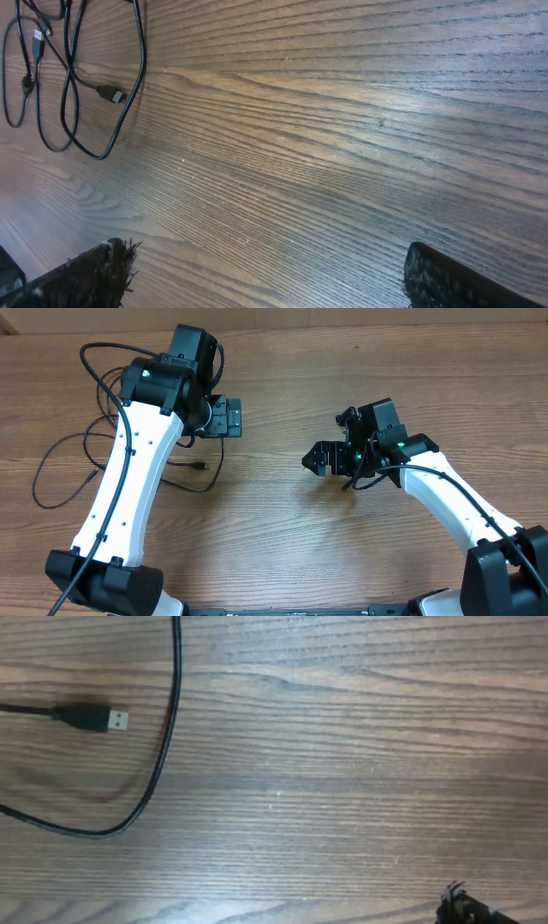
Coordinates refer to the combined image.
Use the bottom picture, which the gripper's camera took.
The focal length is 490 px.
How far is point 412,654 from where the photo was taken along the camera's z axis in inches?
13.01

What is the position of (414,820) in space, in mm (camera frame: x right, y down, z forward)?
(95, 34, 359)

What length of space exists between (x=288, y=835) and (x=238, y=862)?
3.9cm

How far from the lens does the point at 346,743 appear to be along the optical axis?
33.7 centimetres

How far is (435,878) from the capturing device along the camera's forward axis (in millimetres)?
372

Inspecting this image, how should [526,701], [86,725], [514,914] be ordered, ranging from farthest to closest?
[514,914]
[526,701]
[86,725]

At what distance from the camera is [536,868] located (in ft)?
1.260

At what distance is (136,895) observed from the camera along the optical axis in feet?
1.105

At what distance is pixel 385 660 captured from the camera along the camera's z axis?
12.93 inches

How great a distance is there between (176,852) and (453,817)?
194mm

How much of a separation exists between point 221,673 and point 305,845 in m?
0.132

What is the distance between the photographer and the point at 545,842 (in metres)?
0.380

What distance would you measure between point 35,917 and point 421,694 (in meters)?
0.304

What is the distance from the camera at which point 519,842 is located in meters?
0.377

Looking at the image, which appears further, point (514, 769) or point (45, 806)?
point (514, 769)

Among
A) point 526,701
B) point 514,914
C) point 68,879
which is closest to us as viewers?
point 68,879

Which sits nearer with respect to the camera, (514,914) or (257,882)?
(257,882)

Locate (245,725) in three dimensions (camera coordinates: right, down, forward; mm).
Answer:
(-20, -29, 322)

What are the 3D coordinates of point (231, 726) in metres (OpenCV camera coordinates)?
(-0.028, -0.028, 0.321)

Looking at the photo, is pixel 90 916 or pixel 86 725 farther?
pixel 90 916

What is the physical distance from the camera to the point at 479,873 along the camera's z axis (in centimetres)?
37.7

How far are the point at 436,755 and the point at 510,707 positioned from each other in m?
0.058

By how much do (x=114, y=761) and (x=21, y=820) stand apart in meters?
0.074
